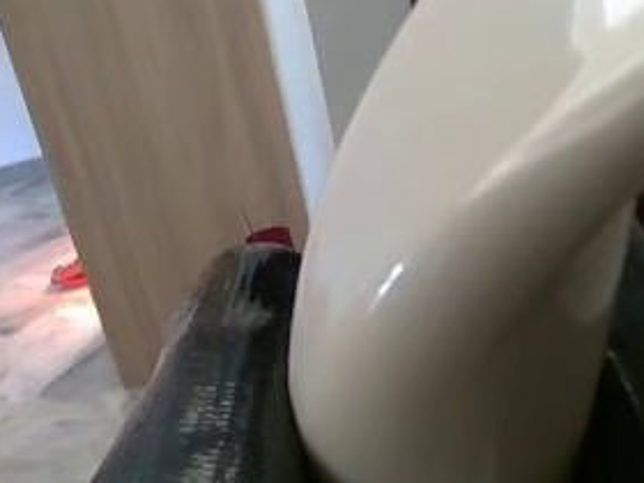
Find the depth of the spot at (288,417). In centimeters, please. No need to be exact. About 7 cm
Give me the depth of the spot at (373,458). In centimeters, please. No need to be exact. About 6 cm
Tell me which of the spot at (364,422) and the spot at (585,189) sits nearer to the lens. The spot at (364,422)
